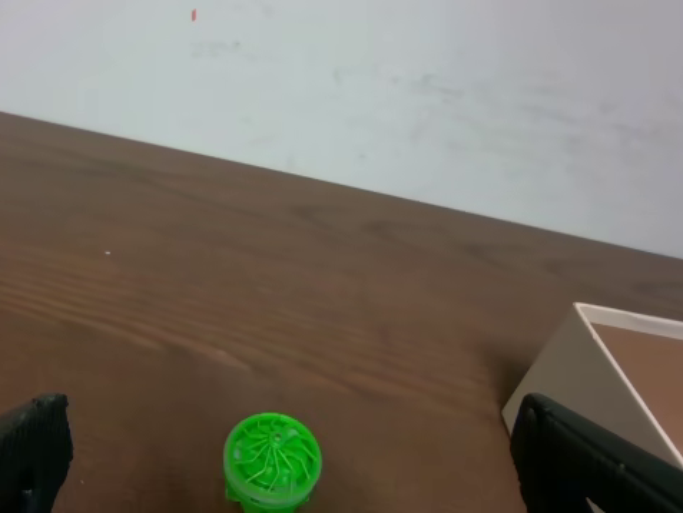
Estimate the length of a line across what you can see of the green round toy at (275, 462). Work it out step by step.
Actual span ≈ 5.1 cm
Opposite edges: (224, 462), (321, 462)
Span in pixels = 321 − 224 = 97 px
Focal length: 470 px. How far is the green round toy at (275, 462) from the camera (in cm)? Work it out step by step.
Depth = focal length × actual span / span in pixels = 470 × 5.1 / 97 = 24.7 cm
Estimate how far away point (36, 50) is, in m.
0.57
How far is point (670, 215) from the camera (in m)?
0.57
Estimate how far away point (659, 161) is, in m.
0.54
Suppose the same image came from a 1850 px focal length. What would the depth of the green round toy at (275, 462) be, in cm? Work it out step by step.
Depth = focal length × actual span / span in pixels = 1850 × 5.1 / 97 = 97.3 cm
